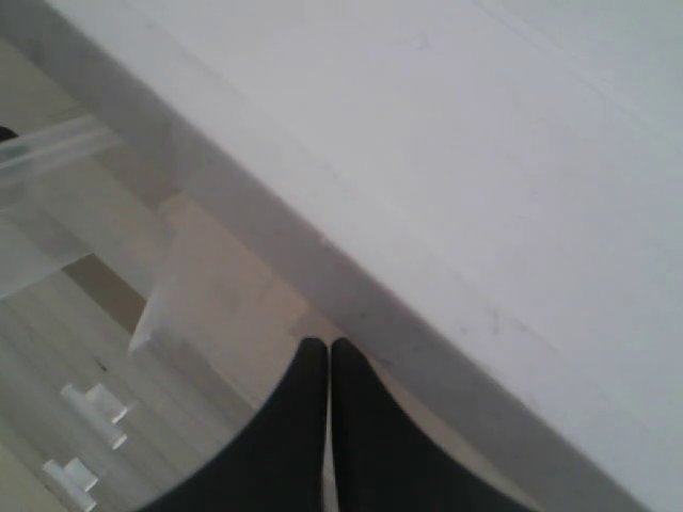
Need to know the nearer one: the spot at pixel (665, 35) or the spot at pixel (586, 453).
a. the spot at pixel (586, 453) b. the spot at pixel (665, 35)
a.
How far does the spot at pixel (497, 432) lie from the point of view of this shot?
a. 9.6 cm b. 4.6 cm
a.
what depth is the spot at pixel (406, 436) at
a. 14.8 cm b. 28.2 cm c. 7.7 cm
c.
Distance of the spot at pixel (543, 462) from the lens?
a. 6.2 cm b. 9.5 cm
b.
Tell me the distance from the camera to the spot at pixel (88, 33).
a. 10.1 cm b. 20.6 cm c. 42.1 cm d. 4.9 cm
a.
